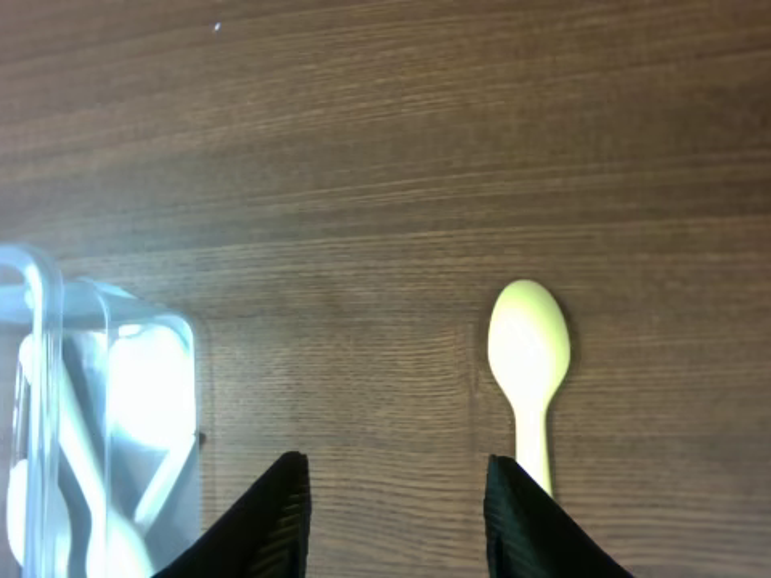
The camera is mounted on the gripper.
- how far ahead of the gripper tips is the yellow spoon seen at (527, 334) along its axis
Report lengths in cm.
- Approximately 11.8 cm.
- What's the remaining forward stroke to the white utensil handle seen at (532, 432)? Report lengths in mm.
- I'd say 101 mm.
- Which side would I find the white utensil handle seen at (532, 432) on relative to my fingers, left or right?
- It's right for the white utensil handle seen at (532, 432).
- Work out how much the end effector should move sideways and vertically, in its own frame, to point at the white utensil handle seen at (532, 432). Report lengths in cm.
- In gripper coordinates, pointing the fingers straight at the white utensil handle seen at (532, 432) calls for a shift of 5.6 cm right and 7.5 cm down.
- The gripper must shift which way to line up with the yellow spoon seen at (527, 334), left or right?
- Easy: right.
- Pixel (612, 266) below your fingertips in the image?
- No.
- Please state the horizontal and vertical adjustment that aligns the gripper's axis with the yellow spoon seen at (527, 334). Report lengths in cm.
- To center the yellow spoon seen at (527, 334) on the tool axis, the gripper moves 5.4 cm right and 3.7 cm down.
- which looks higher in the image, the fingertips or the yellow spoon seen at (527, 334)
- In the image, the yellow spoon seen at (527, 334) appears higher than the fingertips.
